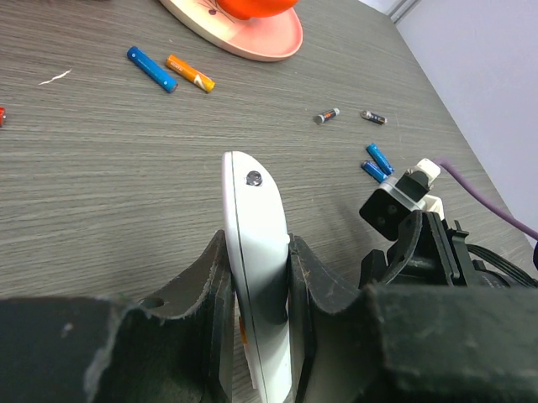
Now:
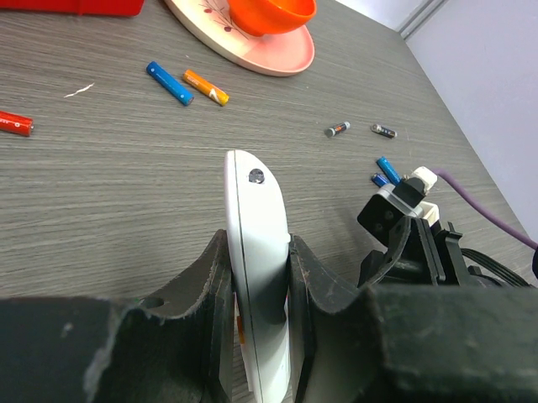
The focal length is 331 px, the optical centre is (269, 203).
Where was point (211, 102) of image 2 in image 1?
[196, 88]
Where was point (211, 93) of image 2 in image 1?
[196, 80]
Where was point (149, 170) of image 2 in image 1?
[132, 160]
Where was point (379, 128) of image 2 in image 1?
[369, 115]
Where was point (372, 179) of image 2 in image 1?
[362, 166]
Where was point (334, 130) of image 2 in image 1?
[324, 117]
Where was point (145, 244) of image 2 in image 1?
[130, 237]
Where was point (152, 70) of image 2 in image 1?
[133, 55]
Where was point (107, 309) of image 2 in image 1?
on the gripper
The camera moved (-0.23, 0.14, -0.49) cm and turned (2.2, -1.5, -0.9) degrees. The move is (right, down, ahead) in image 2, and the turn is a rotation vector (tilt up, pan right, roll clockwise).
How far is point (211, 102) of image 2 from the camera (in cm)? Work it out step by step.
In image 1: (196, 88)
Lens distortion: small
Without the rotation = (196, 88) rotated by (-2.2, 1.5, 0.9) degrees = (208, 102)
Shift in x = 208 − 211 = -3 px, too small to triangulate
Depth ≈ 29.2 cm
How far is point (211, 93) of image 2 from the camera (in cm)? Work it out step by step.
In image 1: (196, 80)
Lens distortion: small
Without the rotation = (196, 80) rotated by (-2.2, 1.5, 0.9) degrees = (208, 94)
Shift in x = 208 − 211 = -3 px, too small to triangulate
Depth ≈ 28.6 cm
